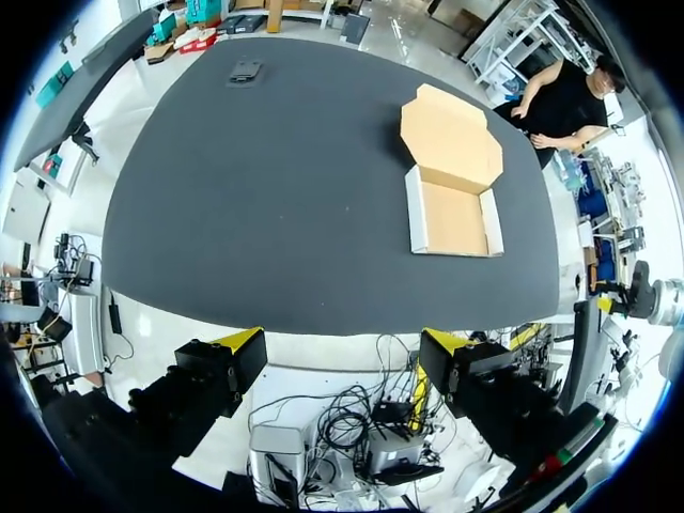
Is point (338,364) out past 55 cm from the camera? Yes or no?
Yes.
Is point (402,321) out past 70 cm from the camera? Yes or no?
No.
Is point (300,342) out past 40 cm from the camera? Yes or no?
Yes.
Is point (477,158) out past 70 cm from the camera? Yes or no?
No.
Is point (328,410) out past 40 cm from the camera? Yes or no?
Yes.
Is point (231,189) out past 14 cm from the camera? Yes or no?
Yes.
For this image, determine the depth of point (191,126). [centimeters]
29.9 cm.
